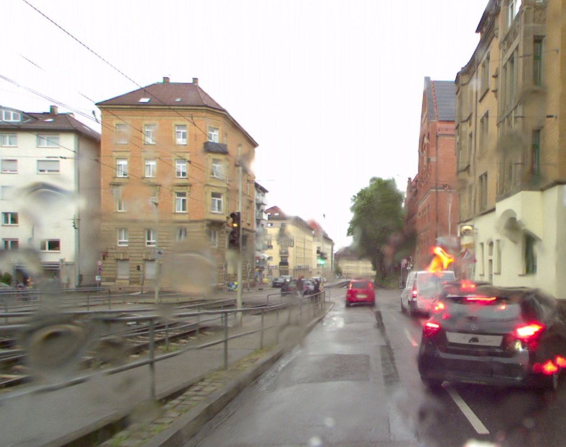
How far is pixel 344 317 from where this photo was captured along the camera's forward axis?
17.5m

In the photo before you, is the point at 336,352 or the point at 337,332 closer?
the point at 336,352

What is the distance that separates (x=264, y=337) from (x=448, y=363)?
6.86 metres

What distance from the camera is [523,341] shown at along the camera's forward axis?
488cm

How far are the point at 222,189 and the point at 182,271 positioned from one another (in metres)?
9.73

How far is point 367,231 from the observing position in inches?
3049

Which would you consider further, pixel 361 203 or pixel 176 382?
pixel 361 203

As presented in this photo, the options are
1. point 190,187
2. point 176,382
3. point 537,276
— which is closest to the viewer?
point 176,382

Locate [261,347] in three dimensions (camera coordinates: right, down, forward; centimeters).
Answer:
(-37, 251, 929)

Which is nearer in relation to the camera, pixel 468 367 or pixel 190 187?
pixel 468 367

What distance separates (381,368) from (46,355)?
7382 mm

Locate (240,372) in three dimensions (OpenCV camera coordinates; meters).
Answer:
(-0.58, 2.14, 6.64)

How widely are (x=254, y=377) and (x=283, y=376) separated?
0.50 m

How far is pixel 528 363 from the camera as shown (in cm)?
477

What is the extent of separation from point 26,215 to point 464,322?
5760 cm

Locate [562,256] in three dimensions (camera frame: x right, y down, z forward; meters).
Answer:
(9.87, 1.08, 14.51)

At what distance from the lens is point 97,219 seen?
58.5m

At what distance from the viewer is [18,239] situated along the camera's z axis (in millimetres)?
55273

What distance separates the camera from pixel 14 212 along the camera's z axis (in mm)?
55547

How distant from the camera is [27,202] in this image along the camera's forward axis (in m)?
55.4

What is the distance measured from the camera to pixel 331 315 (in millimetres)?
18945

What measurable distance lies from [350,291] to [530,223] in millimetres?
10928

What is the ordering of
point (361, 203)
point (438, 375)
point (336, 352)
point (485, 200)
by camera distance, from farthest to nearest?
point (361, 203) > point (485, 200) > point (336, 352) > point (438, 375)
